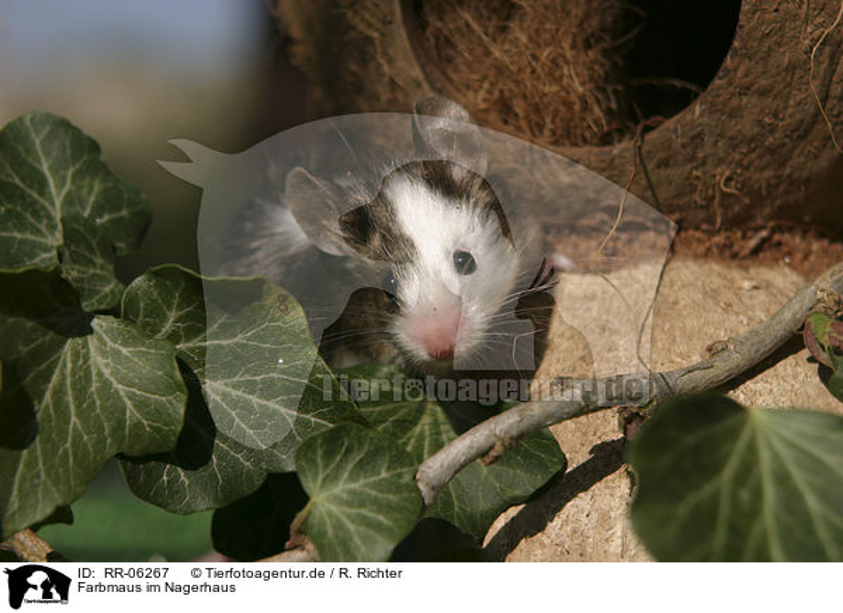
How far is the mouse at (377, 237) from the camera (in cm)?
29.1
